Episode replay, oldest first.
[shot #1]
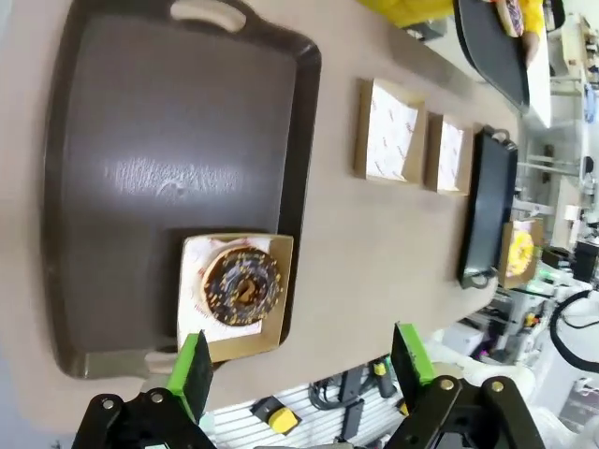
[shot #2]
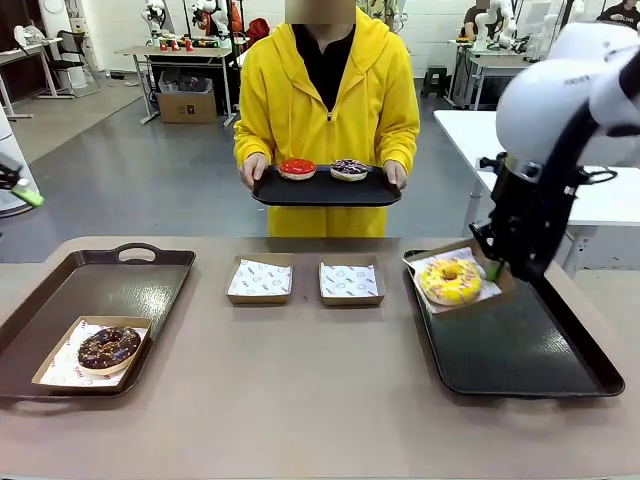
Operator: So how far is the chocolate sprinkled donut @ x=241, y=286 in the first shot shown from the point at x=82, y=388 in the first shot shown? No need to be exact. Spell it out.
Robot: Twenty-three centimetres.
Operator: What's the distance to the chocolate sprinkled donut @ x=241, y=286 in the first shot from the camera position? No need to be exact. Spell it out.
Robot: Thirty-six centimetres.
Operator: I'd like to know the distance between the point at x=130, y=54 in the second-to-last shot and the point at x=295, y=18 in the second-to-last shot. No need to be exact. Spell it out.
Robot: Twenty-one centimetres.
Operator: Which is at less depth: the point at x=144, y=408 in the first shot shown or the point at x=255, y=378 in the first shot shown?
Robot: The point at x=144, y=408 in the first shot shown.
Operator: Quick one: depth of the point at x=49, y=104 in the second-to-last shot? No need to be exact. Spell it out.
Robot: Twenty-three centimetres.
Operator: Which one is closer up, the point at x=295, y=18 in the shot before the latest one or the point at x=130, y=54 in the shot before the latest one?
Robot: The point at x=130, y=54 in the shot before the latest one.
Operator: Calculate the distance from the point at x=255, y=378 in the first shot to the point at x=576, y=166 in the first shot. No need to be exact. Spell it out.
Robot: Four hundred fifteen centimetres.
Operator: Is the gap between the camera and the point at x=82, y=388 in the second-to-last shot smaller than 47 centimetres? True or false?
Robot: True.
